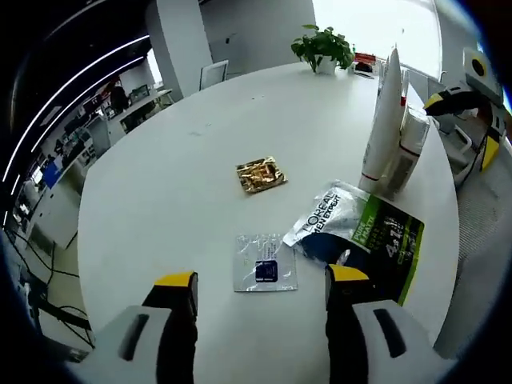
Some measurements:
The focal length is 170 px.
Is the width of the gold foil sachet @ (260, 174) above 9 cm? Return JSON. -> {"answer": false}
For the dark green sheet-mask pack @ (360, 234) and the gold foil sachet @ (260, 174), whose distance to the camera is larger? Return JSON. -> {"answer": "gold foil sachet"}
